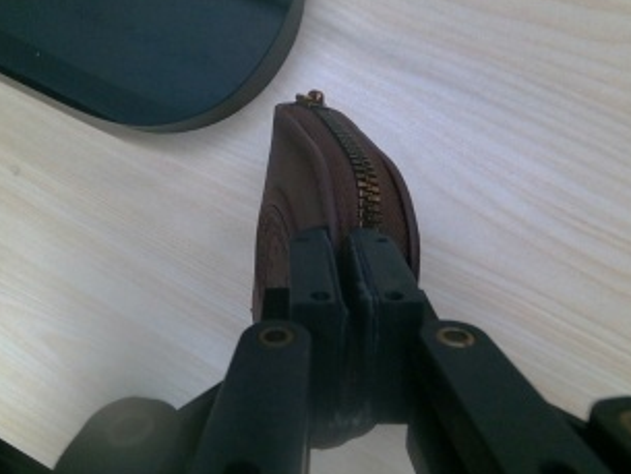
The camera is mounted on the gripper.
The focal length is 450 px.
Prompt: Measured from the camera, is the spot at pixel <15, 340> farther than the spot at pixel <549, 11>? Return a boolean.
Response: True

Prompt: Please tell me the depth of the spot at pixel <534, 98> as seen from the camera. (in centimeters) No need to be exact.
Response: 23

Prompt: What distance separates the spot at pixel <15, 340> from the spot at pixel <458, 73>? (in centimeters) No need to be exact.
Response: 29

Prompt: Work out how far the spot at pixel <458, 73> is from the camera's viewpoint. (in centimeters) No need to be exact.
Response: 23

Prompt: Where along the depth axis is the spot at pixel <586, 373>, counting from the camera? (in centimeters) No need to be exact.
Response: 24

